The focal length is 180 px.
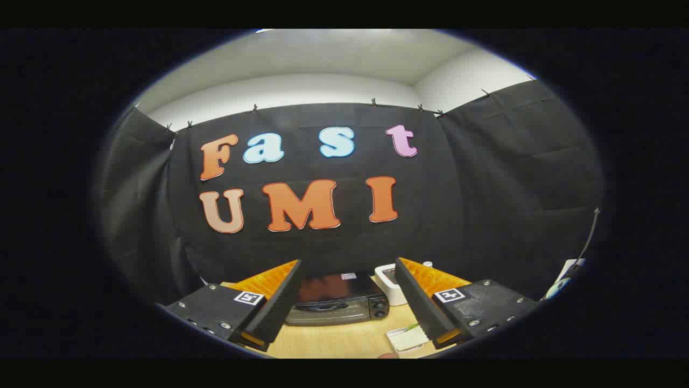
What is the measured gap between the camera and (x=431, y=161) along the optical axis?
1007mm

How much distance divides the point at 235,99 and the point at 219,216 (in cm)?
172.4

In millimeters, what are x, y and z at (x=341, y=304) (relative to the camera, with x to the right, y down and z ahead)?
(-24, 348, 436)

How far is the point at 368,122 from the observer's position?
949 mm

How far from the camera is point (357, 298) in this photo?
46.0cm

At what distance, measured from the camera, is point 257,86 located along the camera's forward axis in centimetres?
147.7

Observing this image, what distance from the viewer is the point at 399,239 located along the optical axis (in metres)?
0.935

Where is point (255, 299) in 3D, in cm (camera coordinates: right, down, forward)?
(-5.1, 6.2, 7.2)

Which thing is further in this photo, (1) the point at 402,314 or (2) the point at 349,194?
(2) the point at 349,194

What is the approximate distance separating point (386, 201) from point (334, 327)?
73.0 cm

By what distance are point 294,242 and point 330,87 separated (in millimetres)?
1998

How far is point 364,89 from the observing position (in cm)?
179.1

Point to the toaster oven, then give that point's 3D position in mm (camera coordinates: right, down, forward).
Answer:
(337, 304), at (-34, 349, 436)

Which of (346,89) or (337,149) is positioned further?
(346,89)

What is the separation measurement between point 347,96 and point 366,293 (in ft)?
7.061

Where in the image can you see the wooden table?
[345,339]

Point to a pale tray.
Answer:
[408, 338]

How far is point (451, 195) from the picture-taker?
1014 mm

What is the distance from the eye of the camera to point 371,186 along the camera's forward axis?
0.915 metres
